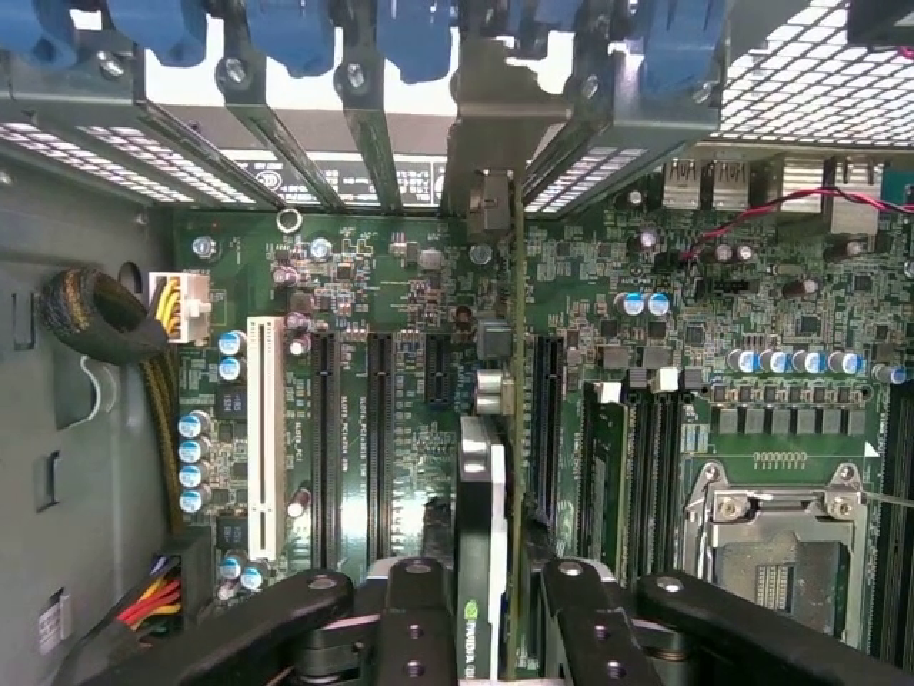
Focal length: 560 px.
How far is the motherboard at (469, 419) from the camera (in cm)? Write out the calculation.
Real size ~ 27.2 cm
Edge pixels: (183, 411), (885, 432)
Size in the image = sqrt((885 - 183)**2 + (432 - 411)**2) = 702 px
Depth = focal length * real size / size in the image = 560 * 27.2 / 702 = 21.7 cm
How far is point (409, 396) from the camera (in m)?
0.21
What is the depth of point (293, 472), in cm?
20.9
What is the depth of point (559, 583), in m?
0.10
